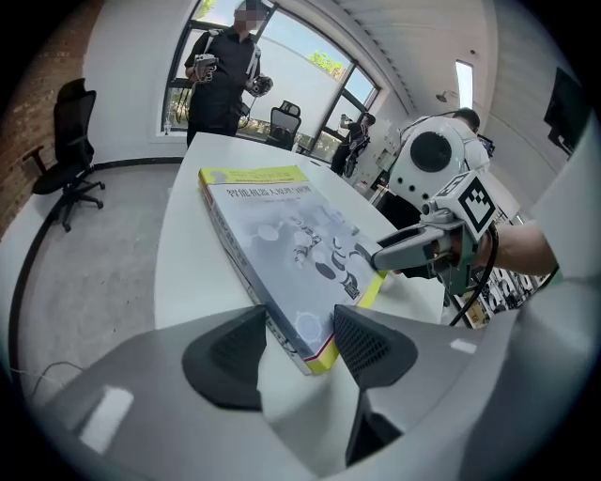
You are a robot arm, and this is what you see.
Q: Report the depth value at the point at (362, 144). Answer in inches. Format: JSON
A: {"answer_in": 88.2}
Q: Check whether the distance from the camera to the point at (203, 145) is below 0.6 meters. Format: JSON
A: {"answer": true}
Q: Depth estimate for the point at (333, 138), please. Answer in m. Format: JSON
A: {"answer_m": 2.630}
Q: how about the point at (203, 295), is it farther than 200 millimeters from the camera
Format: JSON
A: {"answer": false}
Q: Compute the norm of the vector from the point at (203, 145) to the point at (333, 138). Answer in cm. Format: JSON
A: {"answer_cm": 318.9}
